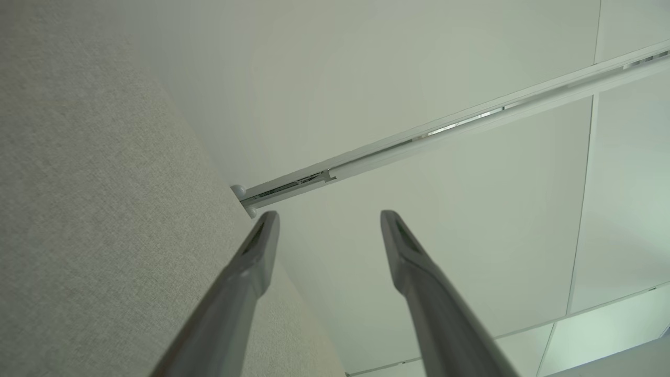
- Give the 3D distance separating the surface at column 462, row 78 and the surface at column 298, row 232. Tell me briefly.
- Roughly 639 mm in a straight line.
- Checking: how far is the surface at column 515, row 297 from the surface at column 125, row 178? Tell me briefly.
- I get 1386 mm.
- What's the as-the-crow-flies distance from the surface at column 339, row 95 to the surface at column 192, row 250? Tell me briefly.
- It comes to 522 mm.
- Need the farther of the surface at column 125, row 178 and the surface at column 298, row 232 from the camera. Tell me briefly.
- That's the surface at column 298, row 232.
- What's the camera depth reading for the surface at column 349, row 310? Tell me briefly.
- 1044 mm from the camera.
- How far does the surface at column 462, row 78 lie from the point of view of this shot? Tell me briefly.
- Looks like 643 mm.
